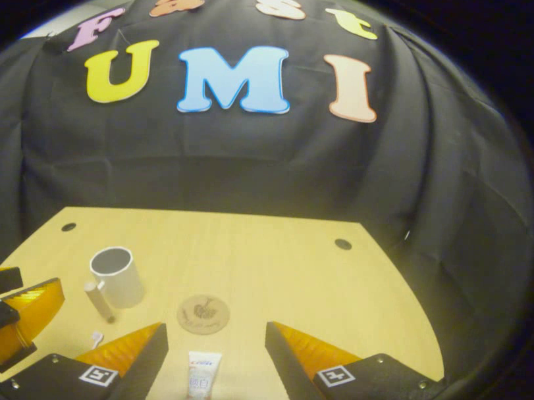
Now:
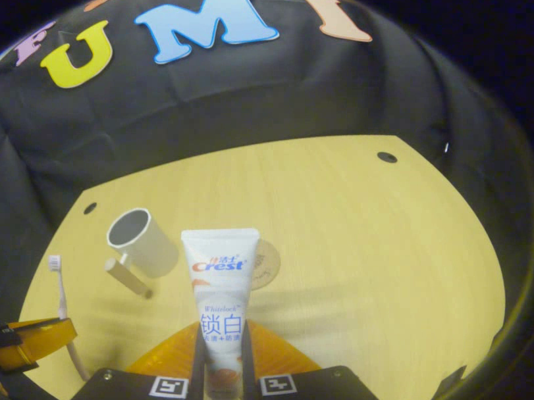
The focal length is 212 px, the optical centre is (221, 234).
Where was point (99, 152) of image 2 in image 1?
[95, 177]
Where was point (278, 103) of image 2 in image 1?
[264, 181]
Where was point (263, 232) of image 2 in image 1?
[220, 292]
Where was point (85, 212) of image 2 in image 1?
[62, 229]
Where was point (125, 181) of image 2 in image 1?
[107, 212]
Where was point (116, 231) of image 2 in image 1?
[98, 259]
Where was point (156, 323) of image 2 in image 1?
hidden
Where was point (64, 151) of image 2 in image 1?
[64, 162]
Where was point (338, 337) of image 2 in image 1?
[269, 383]
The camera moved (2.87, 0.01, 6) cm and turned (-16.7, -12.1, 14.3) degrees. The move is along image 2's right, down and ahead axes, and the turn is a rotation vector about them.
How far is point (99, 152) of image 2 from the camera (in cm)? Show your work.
In image 1: (95, 177)
Lens distortion: too large to triangulate
Depth by eye ≈ 56.9 cm
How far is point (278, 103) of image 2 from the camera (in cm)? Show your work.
In image 1: (264, 181)
Lens distortion: too large to triangulate
Depth by eye ≈ 42.7 cm
